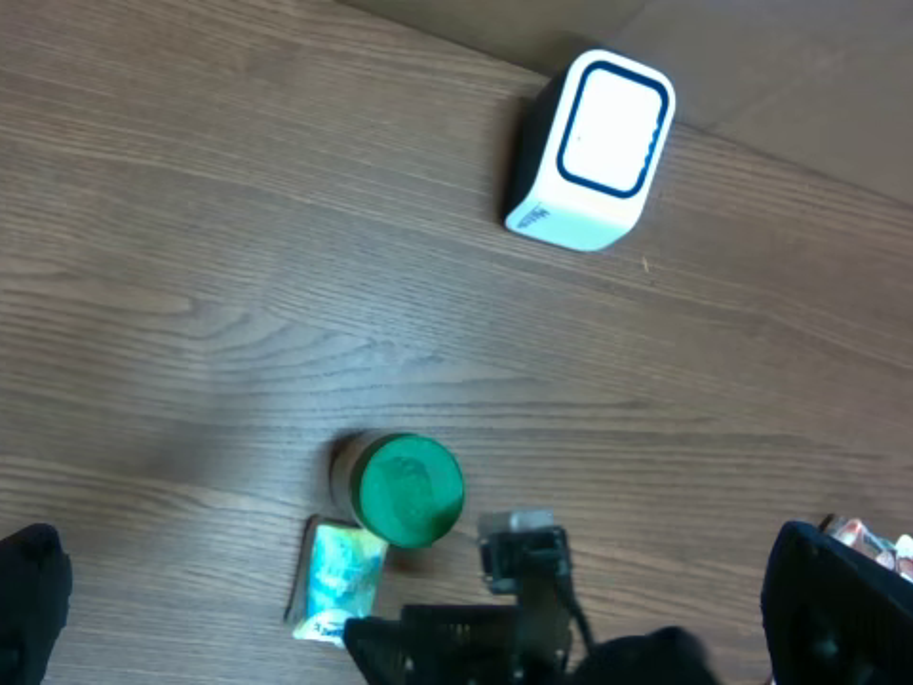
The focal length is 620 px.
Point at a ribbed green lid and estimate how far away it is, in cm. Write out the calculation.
Position in the image: (406, 486)
Opposite edges: (407, 434), (407, 547)
Size in pixels = 547 − 434 = 113 px
Real size ≈ 6.6 cm
Depth = focal length × real size ÷ size in pixels = 620 × 6.6 ÷ 113 = 36.2 cm
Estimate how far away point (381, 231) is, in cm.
47.1
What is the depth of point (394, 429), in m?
0.457
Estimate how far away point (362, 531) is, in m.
0.416
